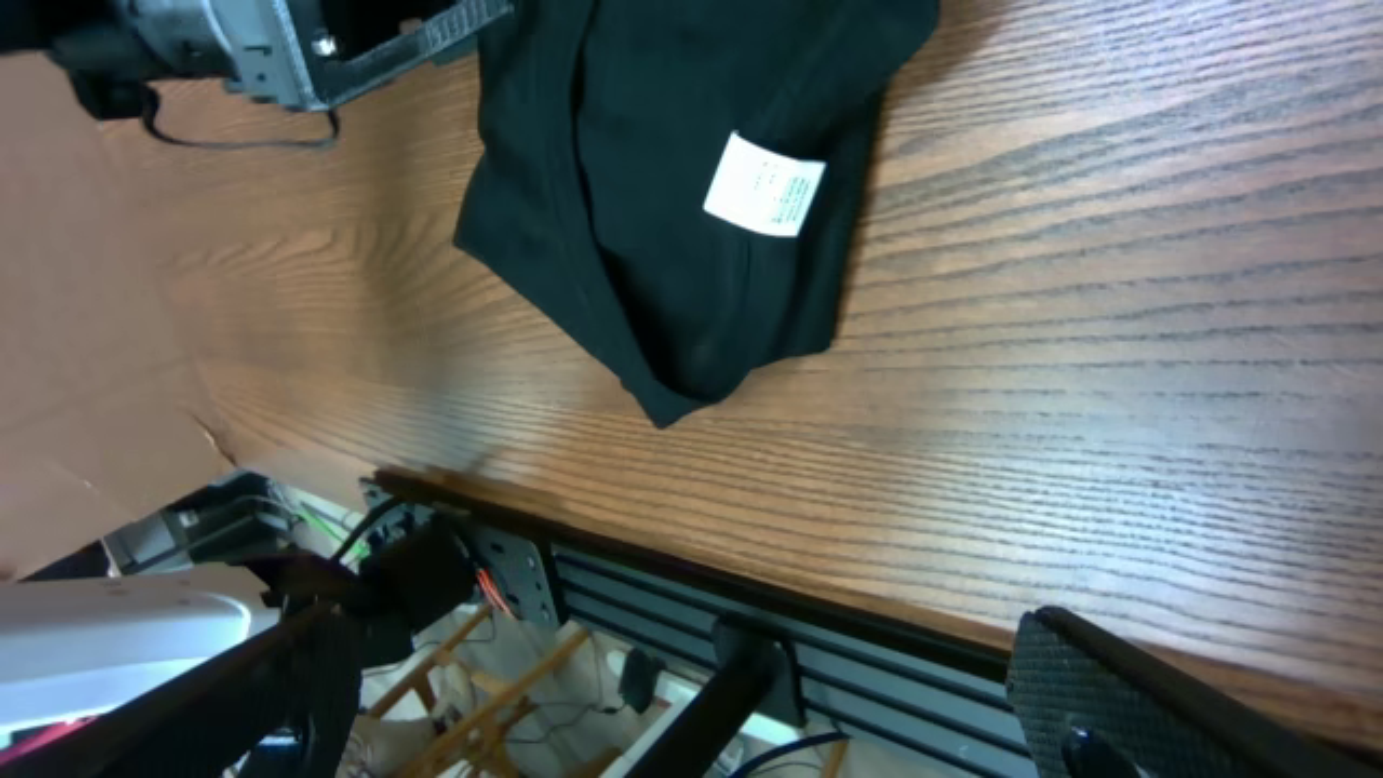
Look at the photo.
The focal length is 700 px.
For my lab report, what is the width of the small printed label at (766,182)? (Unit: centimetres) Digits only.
3.5
